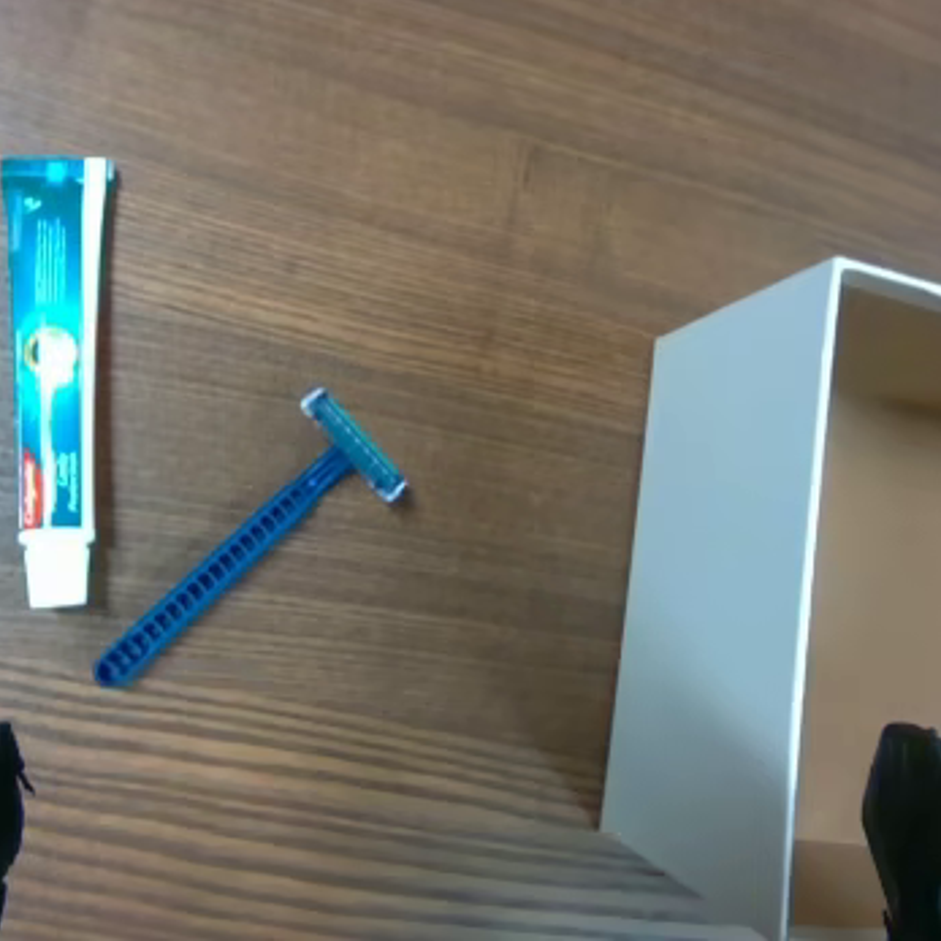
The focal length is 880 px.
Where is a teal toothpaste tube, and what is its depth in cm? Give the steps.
Pixel: (52, 185)
Edges: (56, 158), (56, 606)
Size in pixels = 606 - 158 = 448 px
Physical size ≈ 14.3 cm
Distance from the camera = focal length × physical size / size in pixels = 880 × 14.3 / 448 = 28.1 cm
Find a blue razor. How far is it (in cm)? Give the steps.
Pixel: (353, 454)
Edges: (99, 683), (364, 434)
Size in pixels = √((364 - 99)² + (683 - 434)²) = 364 px
Physical size ≈ 11.2 cm
Distance from the camera = focal length × physical size / size in pixels = 880 × 11.2 / 364 = 27.1 cm
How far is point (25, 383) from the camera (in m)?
0.262
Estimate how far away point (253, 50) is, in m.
0.312
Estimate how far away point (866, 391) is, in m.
0.358
